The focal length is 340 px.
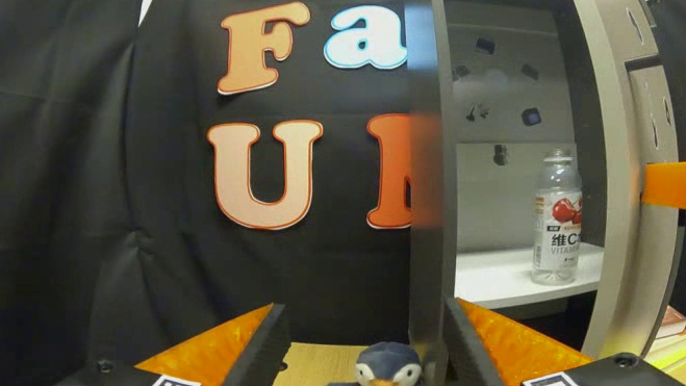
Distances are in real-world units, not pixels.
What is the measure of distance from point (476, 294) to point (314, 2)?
95.1 cm

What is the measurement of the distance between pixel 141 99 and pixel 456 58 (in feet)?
2.984

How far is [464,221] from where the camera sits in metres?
0.624

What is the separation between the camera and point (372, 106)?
811 millimetres

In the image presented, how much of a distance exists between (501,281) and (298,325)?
24.76 inches

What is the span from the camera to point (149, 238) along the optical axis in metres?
0.859

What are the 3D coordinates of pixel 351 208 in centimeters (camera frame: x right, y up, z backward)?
(2.0, -4.4, -81.2)

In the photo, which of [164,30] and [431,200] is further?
[164,30]

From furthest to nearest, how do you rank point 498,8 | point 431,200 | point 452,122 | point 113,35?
point 113,35 > point 498,8 > point 431,200 > point 452,122

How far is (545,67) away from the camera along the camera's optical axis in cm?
59.4

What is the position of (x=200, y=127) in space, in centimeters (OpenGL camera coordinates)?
(-40.9, 20.1, -86.9)

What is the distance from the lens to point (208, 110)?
2.835 ft

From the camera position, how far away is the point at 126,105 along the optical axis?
87.4 centimetres

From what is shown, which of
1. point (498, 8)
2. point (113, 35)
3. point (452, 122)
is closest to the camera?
point (452, 122)

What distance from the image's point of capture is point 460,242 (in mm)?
628

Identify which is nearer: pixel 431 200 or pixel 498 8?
pixel 431 200

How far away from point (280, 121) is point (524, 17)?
688 mm

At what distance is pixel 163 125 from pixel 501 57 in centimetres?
92.3

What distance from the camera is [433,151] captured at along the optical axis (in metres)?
0.400

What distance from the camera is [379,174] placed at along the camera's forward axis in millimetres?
802

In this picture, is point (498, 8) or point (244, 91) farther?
point (244, 91)

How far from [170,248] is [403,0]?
1082 mm

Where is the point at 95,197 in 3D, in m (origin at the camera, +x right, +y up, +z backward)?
(-0.687, -0.038, -0.739)
